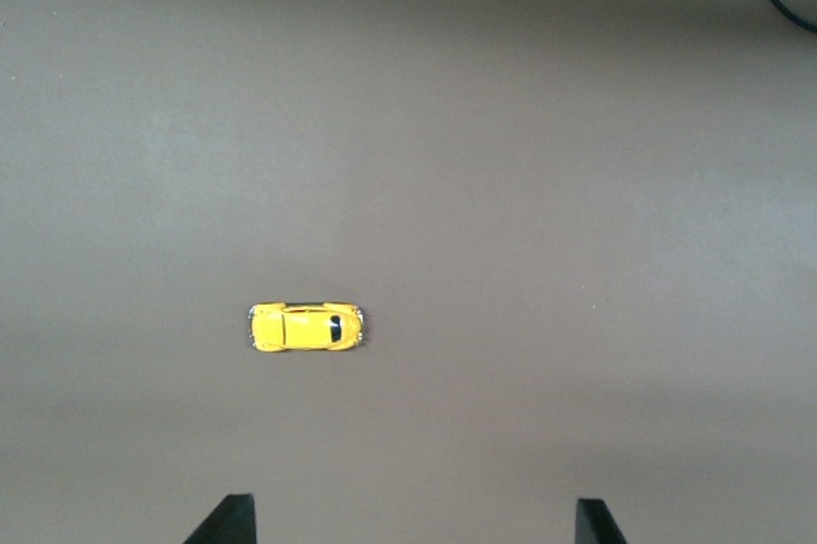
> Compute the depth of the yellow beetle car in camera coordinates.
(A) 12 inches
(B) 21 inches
(B) 21 inches
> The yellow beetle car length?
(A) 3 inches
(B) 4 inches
(B) 4 inches
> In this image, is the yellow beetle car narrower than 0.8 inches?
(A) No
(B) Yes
(A) No
